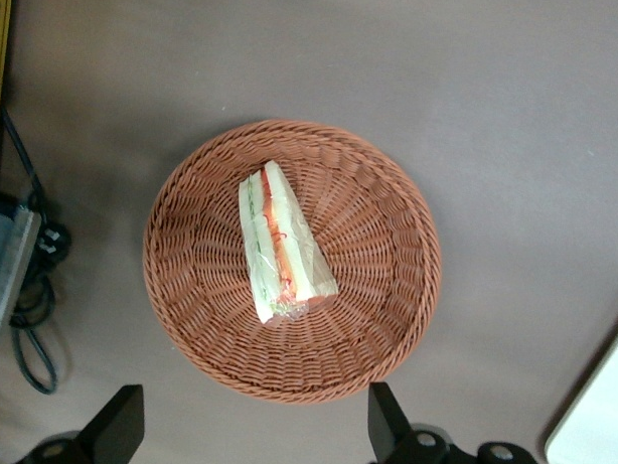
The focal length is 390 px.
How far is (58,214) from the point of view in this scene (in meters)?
0.442

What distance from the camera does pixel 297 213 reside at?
0.365 m

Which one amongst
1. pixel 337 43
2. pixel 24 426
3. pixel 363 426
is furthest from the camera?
pixel 24 426

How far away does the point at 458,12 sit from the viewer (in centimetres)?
36.3

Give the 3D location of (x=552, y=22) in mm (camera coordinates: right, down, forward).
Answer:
(225, -194, 359)

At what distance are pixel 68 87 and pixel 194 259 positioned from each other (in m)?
0.221

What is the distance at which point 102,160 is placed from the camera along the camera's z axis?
423 millimetres

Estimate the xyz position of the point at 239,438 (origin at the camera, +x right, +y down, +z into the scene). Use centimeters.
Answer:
(-9.0, 26.6, 50.0)

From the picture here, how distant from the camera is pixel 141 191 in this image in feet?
1.405

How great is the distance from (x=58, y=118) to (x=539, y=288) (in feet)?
1.802

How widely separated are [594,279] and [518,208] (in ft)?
0.383

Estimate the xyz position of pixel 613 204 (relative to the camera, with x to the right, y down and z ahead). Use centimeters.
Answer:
(31.1, -2.8, 39.4)

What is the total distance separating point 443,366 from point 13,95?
55.9cm

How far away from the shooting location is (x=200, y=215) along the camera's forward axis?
1.370ft

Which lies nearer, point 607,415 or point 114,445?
point 114,445

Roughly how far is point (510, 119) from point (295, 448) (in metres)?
0.460

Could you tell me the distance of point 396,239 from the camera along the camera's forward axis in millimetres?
403

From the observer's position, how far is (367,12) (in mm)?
369

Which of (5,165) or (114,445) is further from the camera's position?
(5,165)

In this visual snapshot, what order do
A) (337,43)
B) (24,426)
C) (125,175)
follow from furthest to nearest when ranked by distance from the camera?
1. (24,426)
2. (125,175)
3. (337,43)

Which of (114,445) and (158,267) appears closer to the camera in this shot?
(114,445)

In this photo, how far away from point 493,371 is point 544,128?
27.4 cm

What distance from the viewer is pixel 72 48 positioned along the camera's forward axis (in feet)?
1.303
